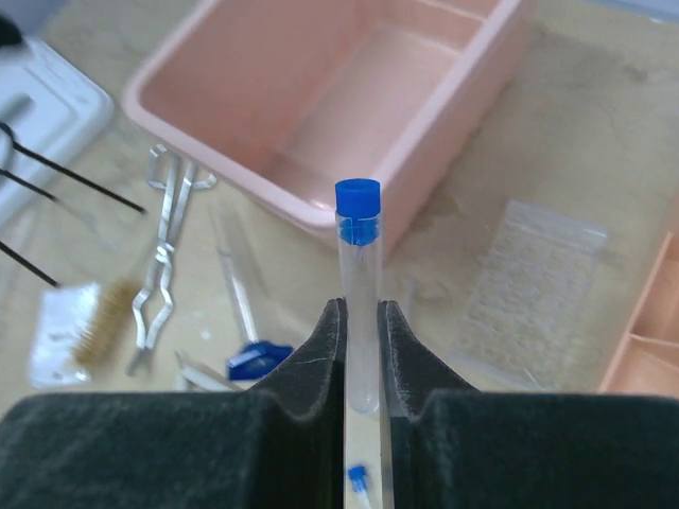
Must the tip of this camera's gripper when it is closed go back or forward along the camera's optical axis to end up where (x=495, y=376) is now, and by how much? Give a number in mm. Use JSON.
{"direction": "forward", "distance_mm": 191}

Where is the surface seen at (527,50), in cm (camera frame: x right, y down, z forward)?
(18.6, -20.1, 44.3)

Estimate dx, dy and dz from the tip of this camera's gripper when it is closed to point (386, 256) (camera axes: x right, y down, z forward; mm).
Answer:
(33, -16, 243)

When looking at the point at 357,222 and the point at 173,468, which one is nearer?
the point at 173,468

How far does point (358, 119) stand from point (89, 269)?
1.005ft

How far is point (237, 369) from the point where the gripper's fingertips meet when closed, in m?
0.23

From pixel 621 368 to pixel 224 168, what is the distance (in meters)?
0.29

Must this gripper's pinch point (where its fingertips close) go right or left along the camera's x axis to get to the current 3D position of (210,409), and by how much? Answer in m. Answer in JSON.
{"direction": "left", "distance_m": 0.018}

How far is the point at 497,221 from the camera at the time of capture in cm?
38.6

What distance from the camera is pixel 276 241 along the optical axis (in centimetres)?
43.2

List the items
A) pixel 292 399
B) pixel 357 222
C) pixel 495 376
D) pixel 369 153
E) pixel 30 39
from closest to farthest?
pixel 292 399
pixel 357 222
pixel 495 376
pixel 369 153
pixel 30 39

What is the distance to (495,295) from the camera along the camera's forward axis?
36.3cm

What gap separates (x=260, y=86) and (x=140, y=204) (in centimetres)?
18.0

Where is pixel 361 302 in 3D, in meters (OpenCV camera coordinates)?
(0.007, 0.014, 0.137)

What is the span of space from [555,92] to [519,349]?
0.24 meters

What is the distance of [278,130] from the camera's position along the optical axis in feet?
1.53

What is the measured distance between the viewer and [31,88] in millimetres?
578

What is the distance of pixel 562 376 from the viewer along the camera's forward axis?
0.33 metres

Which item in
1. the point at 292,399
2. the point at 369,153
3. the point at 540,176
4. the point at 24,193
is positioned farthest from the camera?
the point at 24,193

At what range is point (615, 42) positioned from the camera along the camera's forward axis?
422mm

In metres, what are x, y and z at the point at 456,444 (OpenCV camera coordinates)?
(0.008, 0.013, 0.032)

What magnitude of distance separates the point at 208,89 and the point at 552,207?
0.30m

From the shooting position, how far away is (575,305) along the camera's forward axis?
0.34 meters

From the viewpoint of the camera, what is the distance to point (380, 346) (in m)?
0.10

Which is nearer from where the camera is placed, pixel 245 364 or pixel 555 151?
pixel 245 364

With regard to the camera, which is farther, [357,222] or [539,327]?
[539,327]

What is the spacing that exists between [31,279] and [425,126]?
1.435 ft
